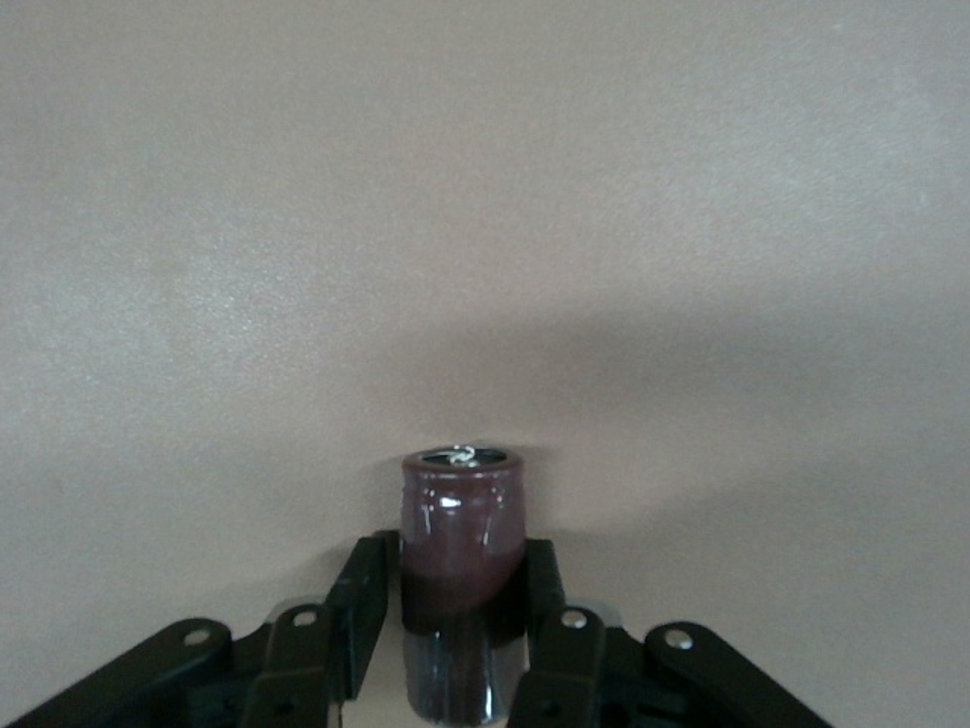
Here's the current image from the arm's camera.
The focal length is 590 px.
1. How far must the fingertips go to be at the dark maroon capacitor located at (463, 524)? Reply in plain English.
The Euclidean distance from the gripper fingertips to the dark maroon capacitor located at (463, 524) is 38 millimetres.
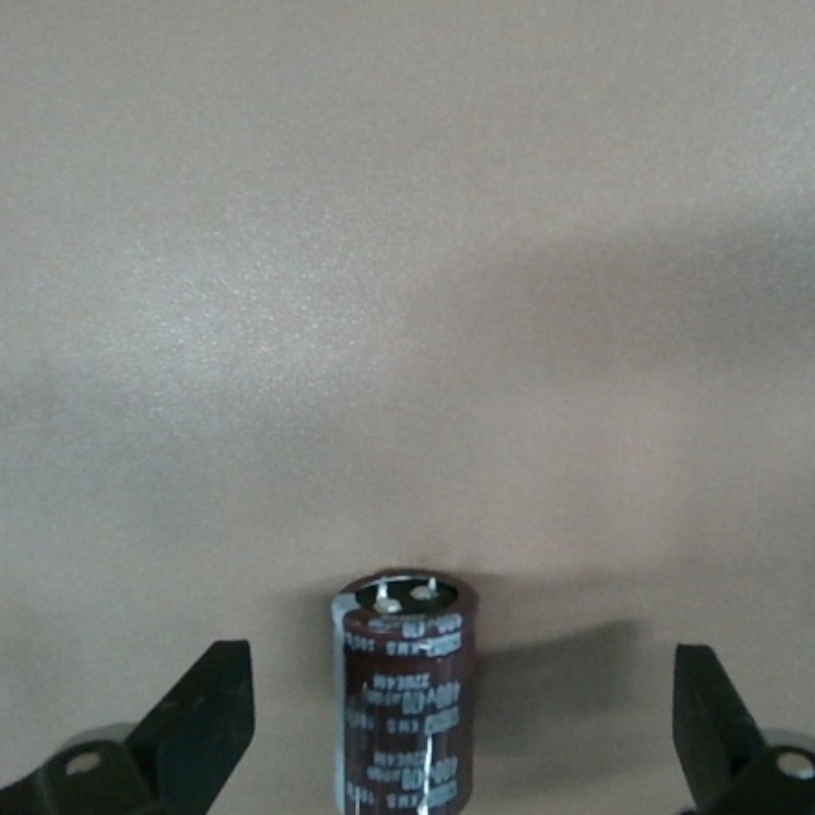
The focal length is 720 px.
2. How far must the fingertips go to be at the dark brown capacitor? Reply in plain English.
The Euclidean distance from the gripper fingertips to the dark brown capacitor is 27 millimetres.
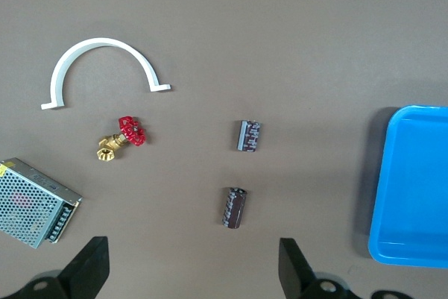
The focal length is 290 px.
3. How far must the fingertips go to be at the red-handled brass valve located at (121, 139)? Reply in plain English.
The Euclidean distance from the gripper fingertips to the red-handled brass valve located at (121, 139) is 316 millimetres.
